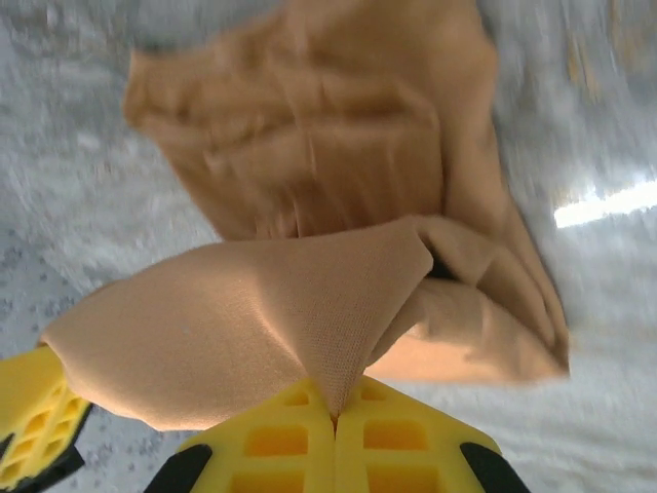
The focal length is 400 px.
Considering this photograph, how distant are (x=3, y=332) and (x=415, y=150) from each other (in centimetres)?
75.2

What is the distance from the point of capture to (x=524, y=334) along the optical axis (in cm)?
18.2

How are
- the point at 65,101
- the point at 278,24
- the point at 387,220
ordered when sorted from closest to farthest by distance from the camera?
1. the point at 278,24
2. the point at 387,220
3. the point at 65,101

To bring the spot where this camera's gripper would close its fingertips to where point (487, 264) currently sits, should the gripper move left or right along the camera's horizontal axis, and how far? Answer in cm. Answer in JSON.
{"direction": "right", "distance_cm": 6.5}

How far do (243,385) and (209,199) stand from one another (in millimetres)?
156

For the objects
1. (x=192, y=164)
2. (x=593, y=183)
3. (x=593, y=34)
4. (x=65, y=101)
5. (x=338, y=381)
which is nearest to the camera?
(x=338, y=381)

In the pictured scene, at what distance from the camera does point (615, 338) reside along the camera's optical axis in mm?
181

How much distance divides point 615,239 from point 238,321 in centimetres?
14.3

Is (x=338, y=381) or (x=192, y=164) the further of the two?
(x=192, y=164)

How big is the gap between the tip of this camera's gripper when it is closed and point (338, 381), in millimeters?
13

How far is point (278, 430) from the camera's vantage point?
0.07 meters

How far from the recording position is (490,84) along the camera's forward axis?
0.14 m

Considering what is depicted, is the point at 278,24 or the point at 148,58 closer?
the point at 278,24

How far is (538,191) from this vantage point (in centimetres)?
15.6

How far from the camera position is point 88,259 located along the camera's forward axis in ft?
1.71

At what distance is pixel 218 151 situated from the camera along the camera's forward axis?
0.753ft

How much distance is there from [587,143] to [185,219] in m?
0.27

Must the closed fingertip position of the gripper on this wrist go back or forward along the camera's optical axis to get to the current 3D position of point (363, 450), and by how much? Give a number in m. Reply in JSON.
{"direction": "back", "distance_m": 0.031}

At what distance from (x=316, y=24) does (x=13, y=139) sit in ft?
1.25

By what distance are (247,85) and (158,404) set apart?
0.478 ft

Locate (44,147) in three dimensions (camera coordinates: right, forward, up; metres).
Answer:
(-0.262, 0.364, 0.091)

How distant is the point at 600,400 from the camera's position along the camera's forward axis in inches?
8.32

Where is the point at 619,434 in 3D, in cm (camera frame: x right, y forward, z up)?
(16.1, 22.0, -10.4)

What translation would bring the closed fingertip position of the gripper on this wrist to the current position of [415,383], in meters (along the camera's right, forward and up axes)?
(0.062, 0.204, -0.066)

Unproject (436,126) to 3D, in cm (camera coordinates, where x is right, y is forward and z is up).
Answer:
(4.3, 15.9, 4.8)

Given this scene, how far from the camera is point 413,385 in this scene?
0.30m

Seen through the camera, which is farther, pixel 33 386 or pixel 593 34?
pixel 33 386
